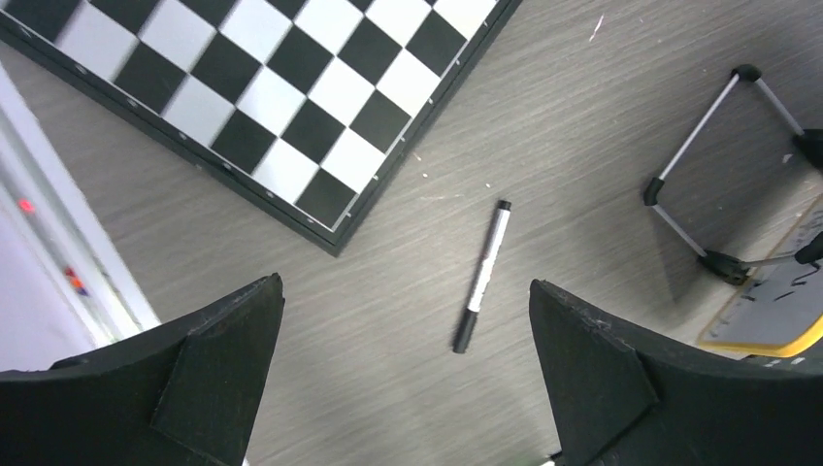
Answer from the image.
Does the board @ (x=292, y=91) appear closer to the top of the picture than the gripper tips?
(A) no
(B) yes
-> B
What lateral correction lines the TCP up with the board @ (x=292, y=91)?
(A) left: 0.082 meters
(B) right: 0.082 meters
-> A
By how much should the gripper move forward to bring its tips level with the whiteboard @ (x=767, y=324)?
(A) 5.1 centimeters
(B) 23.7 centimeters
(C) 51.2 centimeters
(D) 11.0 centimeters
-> A
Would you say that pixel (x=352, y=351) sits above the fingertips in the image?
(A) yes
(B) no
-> B
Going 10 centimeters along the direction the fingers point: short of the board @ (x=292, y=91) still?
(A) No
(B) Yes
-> B
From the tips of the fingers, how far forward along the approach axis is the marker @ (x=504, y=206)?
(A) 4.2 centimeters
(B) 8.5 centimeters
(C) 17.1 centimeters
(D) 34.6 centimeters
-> C
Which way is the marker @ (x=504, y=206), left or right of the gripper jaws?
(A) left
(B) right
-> B
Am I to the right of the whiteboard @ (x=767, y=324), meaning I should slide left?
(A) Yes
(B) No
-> B
